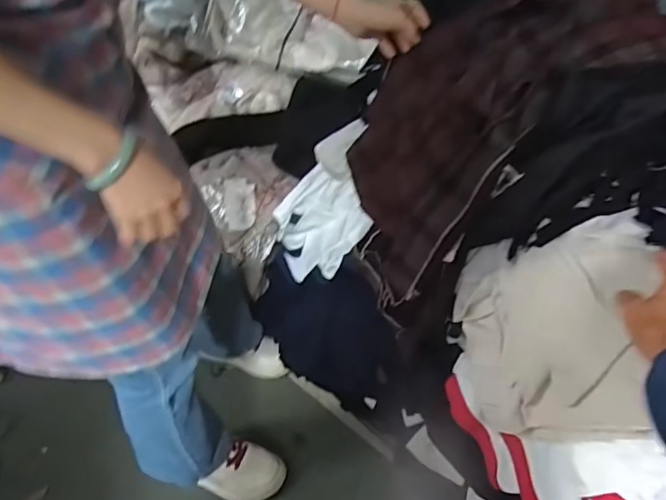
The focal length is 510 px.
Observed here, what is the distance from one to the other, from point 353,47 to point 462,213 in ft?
1.92

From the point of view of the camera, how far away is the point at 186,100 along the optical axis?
1134 millimetres

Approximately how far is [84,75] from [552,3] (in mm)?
539

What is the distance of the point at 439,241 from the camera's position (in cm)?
64.1

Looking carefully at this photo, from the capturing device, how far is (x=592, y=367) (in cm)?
53.1

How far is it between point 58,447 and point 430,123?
2.933 feet

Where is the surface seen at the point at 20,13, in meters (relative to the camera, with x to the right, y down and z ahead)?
(-0.256, -0.194, 0.419)

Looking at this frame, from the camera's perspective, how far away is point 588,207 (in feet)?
1.93

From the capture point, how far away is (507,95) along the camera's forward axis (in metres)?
0.61

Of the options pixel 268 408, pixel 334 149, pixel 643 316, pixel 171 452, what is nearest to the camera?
pixel 643 316

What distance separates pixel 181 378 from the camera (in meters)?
0.71

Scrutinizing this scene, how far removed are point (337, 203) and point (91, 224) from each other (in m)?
0.44

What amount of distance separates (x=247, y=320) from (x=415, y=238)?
46.0cm

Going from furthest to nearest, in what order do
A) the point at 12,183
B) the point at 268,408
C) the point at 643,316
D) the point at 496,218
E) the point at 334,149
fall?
the point at 268,408 → the point at 334,149 → the point at 496,218 → the point at 12,183 → the point at 643,316

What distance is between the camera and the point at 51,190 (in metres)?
0.48

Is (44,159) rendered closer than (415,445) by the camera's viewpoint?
Yes

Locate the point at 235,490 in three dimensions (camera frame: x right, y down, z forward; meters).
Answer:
(-0.167, 0.409, 0.869)

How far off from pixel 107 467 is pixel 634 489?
82.1 centimetres

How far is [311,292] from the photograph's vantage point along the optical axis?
2.936ft

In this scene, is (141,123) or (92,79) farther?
(141,123)

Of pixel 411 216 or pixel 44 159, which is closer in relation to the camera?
pixel 44 159

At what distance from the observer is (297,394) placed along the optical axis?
1.06 meters

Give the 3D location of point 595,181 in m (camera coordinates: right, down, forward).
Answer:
(0.295, -0.077, 0.574)
